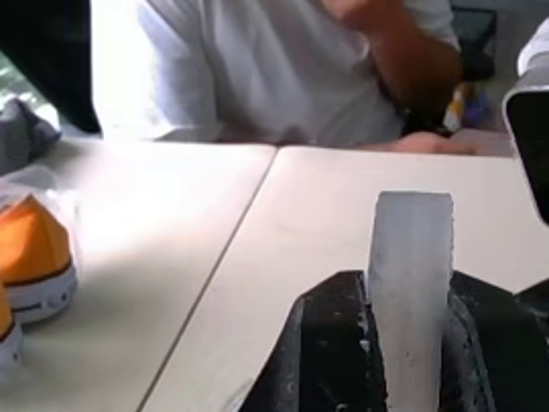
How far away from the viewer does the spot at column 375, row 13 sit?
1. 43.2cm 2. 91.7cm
2. 91.7cm
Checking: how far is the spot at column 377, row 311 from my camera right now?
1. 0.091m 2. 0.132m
1. 0.091m
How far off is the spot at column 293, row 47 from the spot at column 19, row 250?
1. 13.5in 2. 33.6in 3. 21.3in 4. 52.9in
3. 21.3in
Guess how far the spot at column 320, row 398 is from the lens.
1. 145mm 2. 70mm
2. 70mm
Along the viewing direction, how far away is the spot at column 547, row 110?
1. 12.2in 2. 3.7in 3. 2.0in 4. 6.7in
4. 6.7in
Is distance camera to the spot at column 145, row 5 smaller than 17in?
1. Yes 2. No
2. No
